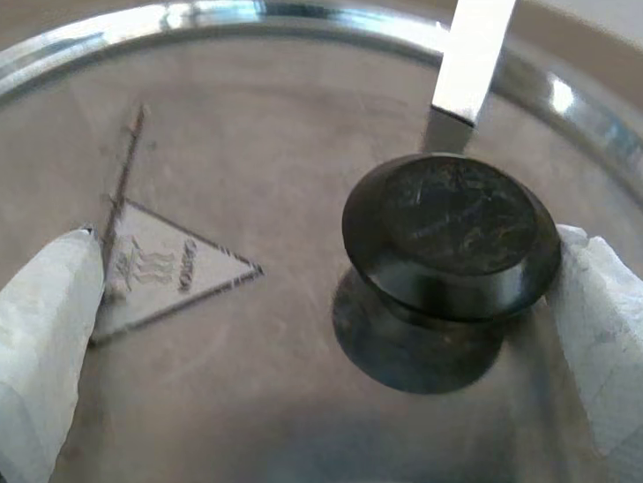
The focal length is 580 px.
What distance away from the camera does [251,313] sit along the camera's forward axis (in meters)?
0.135

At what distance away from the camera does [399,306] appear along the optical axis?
4.73 inches

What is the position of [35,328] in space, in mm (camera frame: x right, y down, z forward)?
(-47, 14, 89)

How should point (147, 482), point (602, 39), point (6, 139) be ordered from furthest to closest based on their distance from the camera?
point (602, 39)
point (6, 139)
point (147, 482)

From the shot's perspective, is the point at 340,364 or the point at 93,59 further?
the point at 93,59

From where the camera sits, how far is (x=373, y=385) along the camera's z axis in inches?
5.07

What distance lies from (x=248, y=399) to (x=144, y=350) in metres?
0.026

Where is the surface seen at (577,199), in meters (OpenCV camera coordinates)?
(0.072, -0.012, 0.171)

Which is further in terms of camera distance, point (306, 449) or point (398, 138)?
point (398, 138)

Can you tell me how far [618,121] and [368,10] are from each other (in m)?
0.090

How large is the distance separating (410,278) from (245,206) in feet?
0.186

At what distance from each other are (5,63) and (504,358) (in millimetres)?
169

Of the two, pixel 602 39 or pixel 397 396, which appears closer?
pixel 397 396

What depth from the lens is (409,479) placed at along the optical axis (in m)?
0.118

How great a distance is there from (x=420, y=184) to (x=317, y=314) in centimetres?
3.9

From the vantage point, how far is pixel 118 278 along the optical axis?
0.441ft

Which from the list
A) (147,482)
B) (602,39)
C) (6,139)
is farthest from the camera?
(602,39)

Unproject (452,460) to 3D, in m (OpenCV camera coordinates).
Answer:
(0.028, 0.047, 0.122)

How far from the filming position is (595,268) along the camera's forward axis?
11.3 centimetres

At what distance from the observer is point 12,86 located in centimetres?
17.2

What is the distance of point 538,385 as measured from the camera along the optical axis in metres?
0.134

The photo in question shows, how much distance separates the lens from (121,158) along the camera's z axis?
0.160 m

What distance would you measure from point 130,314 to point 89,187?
0.043 m
